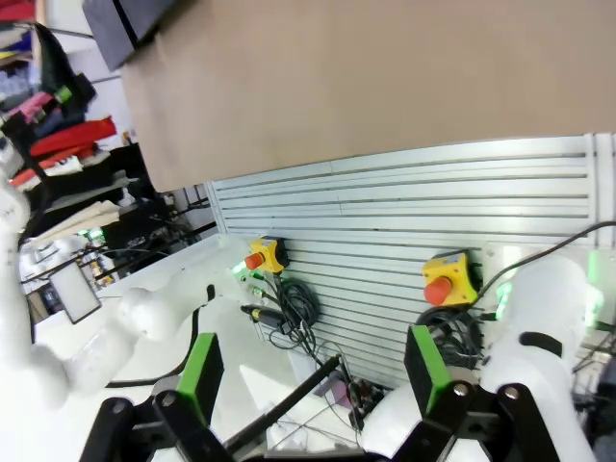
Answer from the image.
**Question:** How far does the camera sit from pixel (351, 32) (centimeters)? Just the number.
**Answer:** 39.2

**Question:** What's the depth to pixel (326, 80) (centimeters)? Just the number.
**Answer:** 45.2

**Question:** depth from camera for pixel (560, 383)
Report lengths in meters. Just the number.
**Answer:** 0.249

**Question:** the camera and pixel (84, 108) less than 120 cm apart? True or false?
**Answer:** true

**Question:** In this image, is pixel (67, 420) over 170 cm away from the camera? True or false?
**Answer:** false

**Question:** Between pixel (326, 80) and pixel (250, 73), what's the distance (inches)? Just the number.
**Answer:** 6.4

